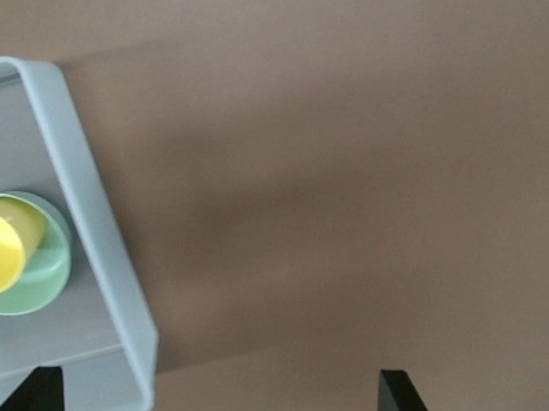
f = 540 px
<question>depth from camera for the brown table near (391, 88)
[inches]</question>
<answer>20 in</answer>
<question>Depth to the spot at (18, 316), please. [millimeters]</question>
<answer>552 mm</answer>
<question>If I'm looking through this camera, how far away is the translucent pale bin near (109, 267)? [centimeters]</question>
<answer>44 cm</answer>
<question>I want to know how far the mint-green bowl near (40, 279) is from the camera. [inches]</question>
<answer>19 in</answer>
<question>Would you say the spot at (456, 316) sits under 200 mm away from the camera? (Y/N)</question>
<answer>N</answer>
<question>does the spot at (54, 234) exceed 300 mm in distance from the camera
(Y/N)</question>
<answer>Y</answer>
